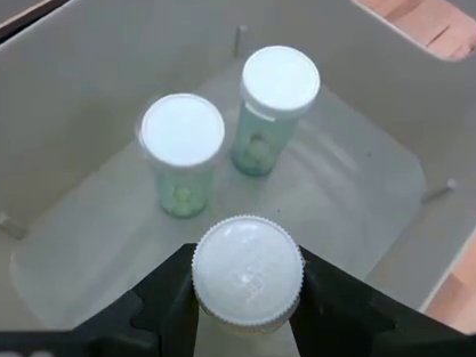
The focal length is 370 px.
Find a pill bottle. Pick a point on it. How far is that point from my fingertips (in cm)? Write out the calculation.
Where the fingertips would meet: at (246, 262), depth ≈ 11.0 cm
Pill bottle: at (245, 273), depth ≈ 8.8 cm
Forward = object depth − fingertip depth = 8.8 − 11.0 = -2.2 cm
Right of the fingertips ≈ -0.2 cm
Down from the fingertips ≈ -0.1 cm
Straight-line distance = √(forward² + right² + down²) = √((-2.2)² + (-0.2)² + (-0.1)²) = 2.2 cm
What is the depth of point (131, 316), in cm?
6.5
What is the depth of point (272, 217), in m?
0.175
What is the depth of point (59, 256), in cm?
16.3
